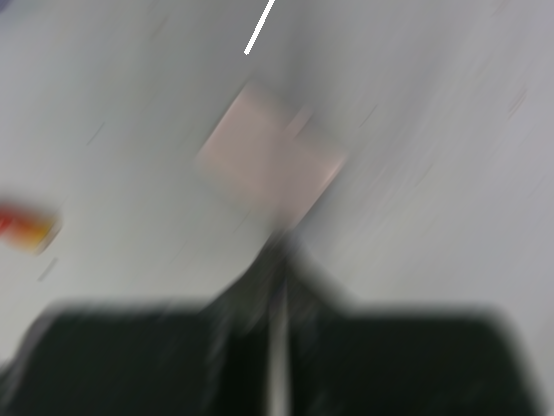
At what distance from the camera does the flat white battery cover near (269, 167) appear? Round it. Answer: around 6 inches
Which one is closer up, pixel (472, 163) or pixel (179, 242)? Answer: pixel (472, 163)
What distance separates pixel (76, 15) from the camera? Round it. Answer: around 5 inches
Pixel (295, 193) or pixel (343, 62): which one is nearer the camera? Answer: pixel (343, 62)
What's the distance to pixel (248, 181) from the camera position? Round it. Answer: around 6 inches
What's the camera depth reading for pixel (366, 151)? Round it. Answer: around 5 inches
